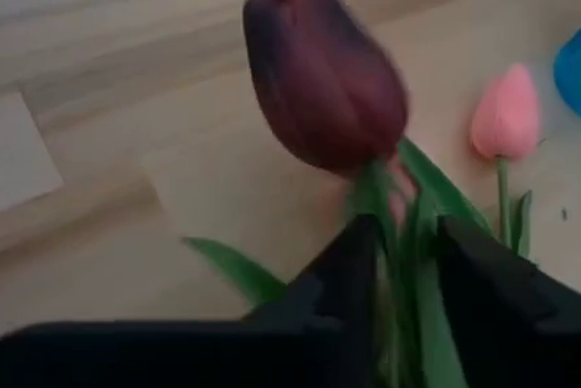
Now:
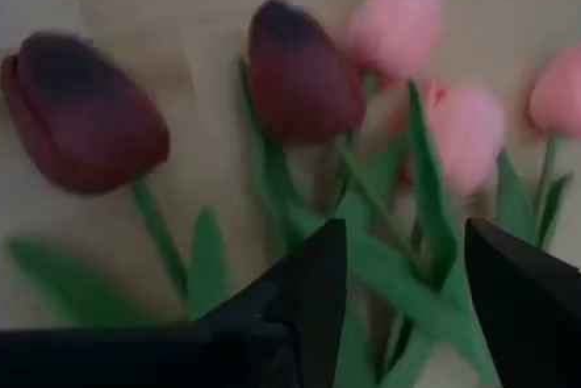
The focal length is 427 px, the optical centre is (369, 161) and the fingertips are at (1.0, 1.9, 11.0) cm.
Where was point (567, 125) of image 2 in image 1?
[508, 149]
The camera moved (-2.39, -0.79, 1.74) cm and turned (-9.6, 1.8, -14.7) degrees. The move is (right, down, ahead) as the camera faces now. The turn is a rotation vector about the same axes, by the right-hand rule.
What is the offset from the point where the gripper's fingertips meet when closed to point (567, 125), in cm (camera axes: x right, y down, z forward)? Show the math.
In image 1: (508, 149)
Lens distortion: small
With the camera's turn undone = (508, 149) rotated by (9.6, -1.8, 14.7) degrees = (503, 112)
Disparity in x = 503 - 567 = -64 px
Pixels from centre = 503 - 369 = 134 px
Depth = (focal length · move right - pixels from centre · move ahead) / disparity = (427 · (-2.39) - 134 · 1.74) / (-64) = (-1020.53 - 233.16) / (-64) = -1253.69 / (-64) = 19.6 cm
Right of the camera = (x - centre x) · depth / focal length = (567 - 369) · 19.6 / 427 = 9.1 cm
Down from the camera = (y - centre y) · depth / focal length = (125 - 161) · 19.6 / 427 = -1.7 cm
From the fingertips = (right, down, depth) - fingertips = (9.1, -1.7, 19.6) - (1.0, 1.9, 11.0) = (8.1, -3.6, 8.6) cm
Between the fingers? no
